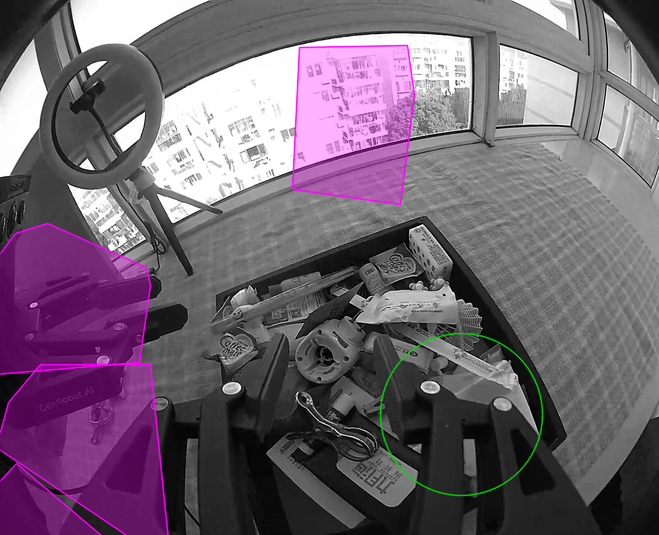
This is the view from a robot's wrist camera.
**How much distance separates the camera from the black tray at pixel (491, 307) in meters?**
0.237 m.

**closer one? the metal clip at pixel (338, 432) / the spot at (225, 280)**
The metal clip at pixel (338, 432).

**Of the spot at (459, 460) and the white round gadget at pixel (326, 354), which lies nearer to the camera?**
The spot at (459, 460).

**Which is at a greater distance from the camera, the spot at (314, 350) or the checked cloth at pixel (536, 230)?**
The checked cloth at pixel (536, 230).

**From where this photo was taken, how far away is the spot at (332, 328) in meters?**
0.233 m.

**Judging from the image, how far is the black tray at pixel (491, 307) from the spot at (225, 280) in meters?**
0.395 m.

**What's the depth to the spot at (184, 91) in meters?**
0.319 m.

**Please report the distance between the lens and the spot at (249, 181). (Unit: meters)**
0.525 m.

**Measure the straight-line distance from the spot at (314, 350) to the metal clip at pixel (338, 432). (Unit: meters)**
0.086 m.

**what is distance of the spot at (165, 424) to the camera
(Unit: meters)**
0.055 m.

